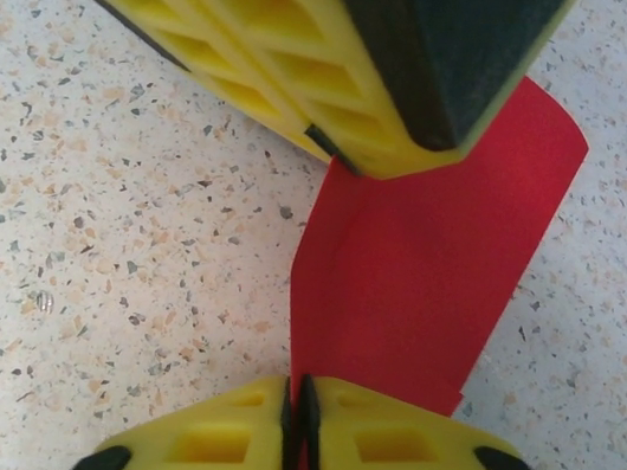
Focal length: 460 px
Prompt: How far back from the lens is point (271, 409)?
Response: 7 centimeters.

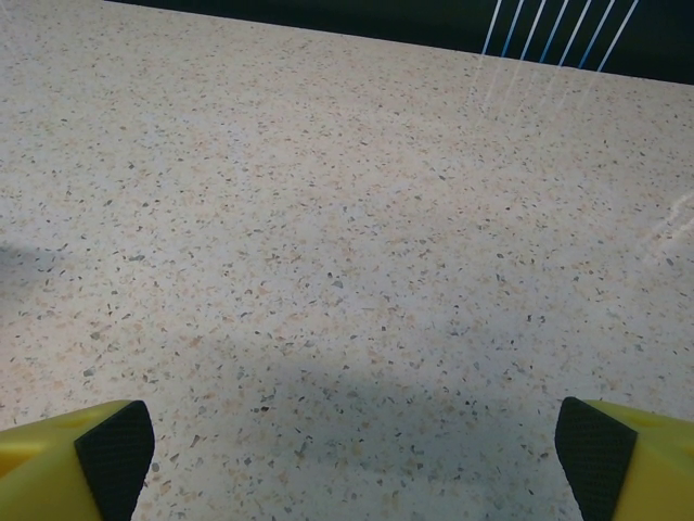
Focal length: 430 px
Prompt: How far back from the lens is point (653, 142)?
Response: 31 centimeters.

